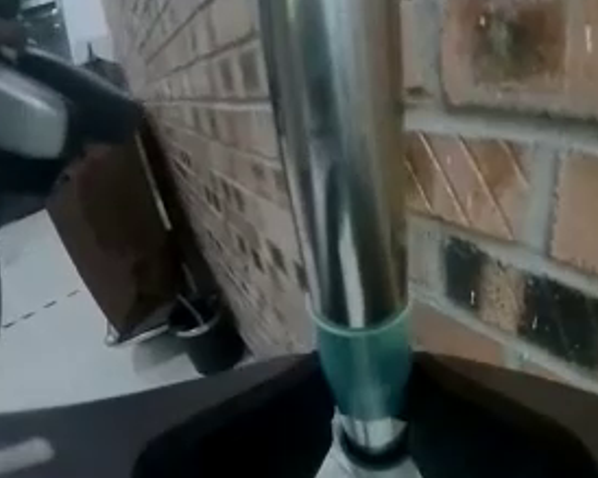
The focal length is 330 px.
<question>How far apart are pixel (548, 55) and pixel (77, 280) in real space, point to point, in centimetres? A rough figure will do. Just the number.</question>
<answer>278</answer>
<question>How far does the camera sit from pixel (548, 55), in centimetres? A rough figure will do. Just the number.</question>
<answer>8</answer>
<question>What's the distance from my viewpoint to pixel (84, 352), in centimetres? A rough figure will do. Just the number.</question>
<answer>174</answer>
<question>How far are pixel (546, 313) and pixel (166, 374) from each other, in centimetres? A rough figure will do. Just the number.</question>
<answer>166</answer>
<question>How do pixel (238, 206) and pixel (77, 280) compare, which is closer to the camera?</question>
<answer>pixel (238, 206)</answer>
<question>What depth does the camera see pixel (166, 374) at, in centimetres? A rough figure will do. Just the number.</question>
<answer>150</answer>
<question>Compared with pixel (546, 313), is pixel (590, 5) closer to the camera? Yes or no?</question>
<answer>yes</answer>
